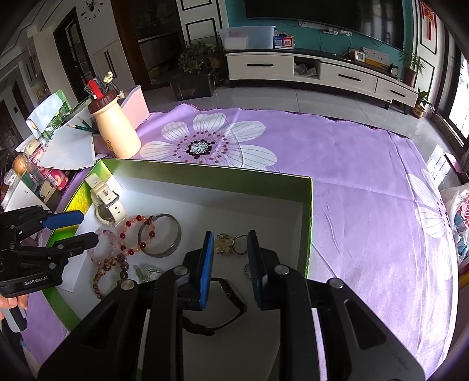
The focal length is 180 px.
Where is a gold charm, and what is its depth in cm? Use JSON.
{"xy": [223, 242], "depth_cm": 18.2}
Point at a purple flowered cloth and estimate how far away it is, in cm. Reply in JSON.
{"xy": [381, 233], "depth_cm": 16.5}
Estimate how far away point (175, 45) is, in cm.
243.4
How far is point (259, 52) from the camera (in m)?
1.189
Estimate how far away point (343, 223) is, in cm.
18.5
